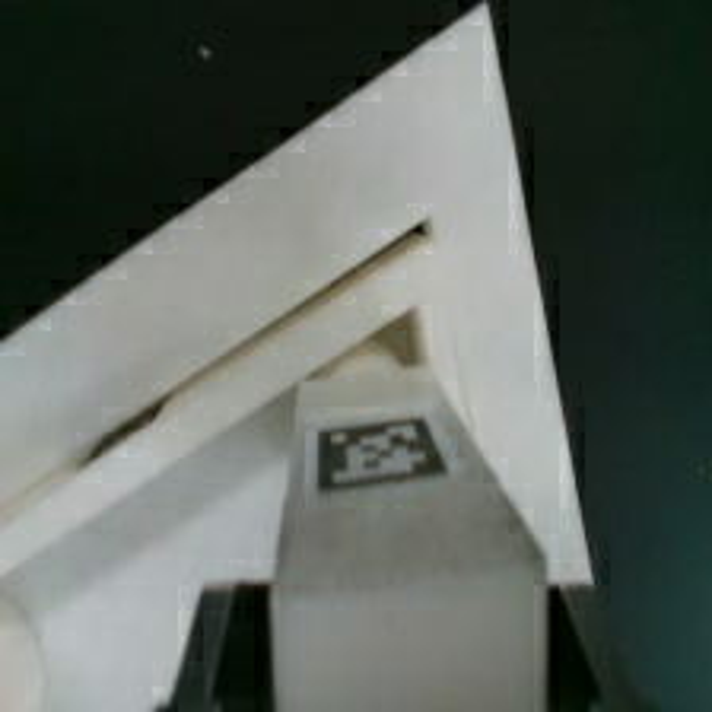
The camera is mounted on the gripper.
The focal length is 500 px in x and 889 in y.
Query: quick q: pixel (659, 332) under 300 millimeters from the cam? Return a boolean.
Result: true
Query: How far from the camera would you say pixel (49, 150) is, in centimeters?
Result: Its depth is about 13.8 centimeters.
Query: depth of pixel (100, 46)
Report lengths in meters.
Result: Looks like 0.135 meters.
